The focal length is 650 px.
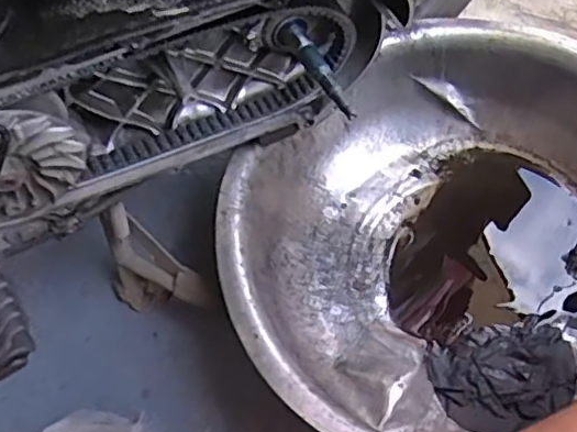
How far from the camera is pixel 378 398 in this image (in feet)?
2.17

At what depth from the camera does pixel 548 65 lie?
2.406 feet

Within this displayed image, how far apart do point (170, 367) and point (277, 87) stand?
13.27 inches

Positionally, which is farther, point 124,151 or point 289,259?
point 289,259

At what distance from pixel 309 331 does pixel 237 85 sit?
0.885ft

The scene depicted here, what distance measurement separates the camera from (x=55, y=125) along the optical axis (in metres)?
0.52

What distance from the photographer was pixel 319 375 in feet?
2.23

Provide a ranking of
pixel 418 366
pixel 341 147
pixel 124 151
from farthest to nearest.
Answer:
pixel 341 147 → pixel 418 366 → pixel 124 151

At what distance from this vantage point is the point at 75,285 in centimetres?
84.0

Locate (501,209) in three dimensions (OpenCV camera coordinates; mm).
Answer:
(454, -14, 1337)

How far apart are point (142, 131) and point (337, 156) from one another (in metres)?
0.26

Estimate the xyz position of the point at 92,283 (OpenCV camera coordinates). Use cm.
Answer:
(-22.2, 8.0, 83.5)

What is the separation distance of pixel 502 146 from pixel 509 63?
0.385 ft

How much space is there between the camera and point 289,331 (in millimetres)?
704

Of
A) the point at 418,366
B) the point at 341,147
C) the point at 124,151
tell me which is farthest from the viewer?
the point at 341,147

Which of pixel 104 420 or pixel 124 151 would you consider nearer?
pixel 124 151

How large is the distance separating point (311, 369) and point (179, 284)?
0.550ft

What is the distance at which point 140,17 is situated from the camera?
18.66 inches

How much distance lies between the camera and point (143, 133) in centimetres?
63.6

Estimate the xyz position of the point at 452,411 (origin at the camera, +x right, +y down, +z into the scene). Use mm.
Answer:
(173, 207, 670)

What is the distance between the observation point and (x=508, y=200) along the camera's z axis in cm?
130.5

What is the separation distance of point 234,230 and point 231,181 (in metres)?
0.05

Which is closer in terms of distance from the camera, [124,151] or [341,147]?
[124,151]
